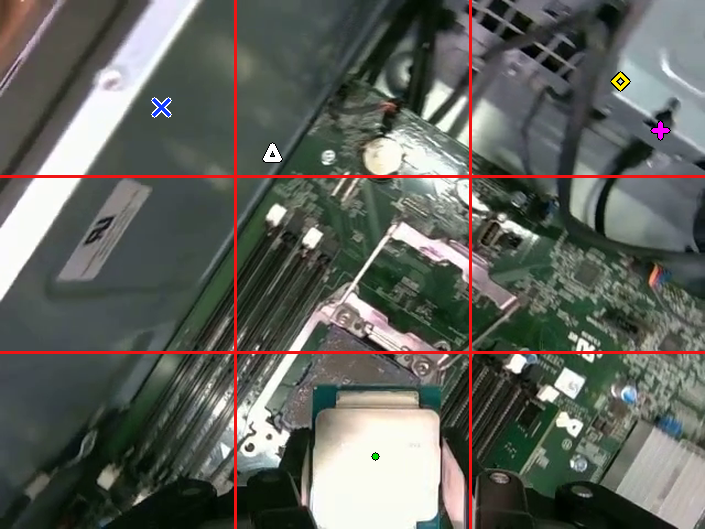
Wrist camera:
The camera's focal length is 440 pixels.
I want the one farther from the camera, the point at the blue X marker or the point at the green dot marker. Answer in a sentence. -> Given the point at the blue X marker and the point at the green dot marker, the farther one from the lens is the point at the green dot marker.
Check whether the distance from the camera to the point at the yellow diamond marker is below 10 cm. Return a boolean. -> false
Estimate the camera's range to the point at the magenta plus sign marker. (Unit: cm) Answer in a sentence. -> The range from the camera to the point at the magenta plus sign marker is 15 cm.
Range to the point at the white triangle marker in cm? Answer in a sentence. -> In this image, the depth of the point at the white triangle marker is roughly 20 cm.
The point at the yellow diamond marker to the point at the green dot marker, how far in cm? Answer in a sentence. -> The actual distance between the point at the yellow diamond marker and the point at the green dot marker is close to 15 cm.
